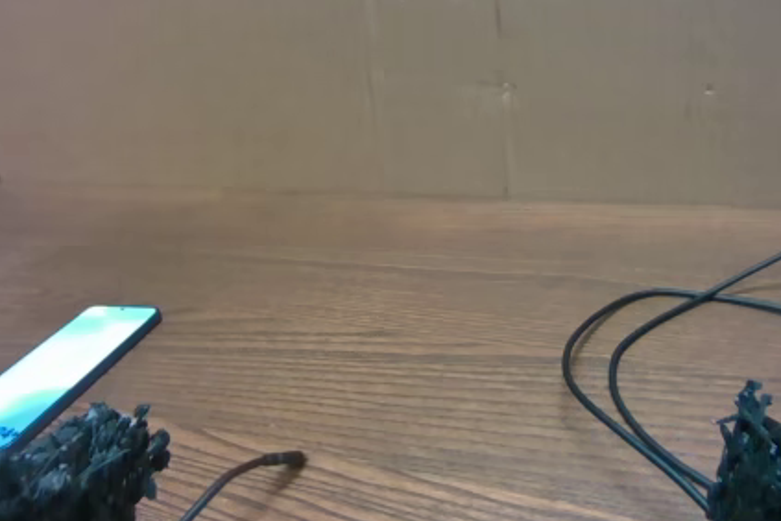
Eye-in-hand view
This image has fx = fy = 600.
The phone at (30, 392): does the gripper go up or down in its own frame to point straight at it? Down.
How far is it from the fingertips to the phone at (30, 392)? 44.2 centimetres.
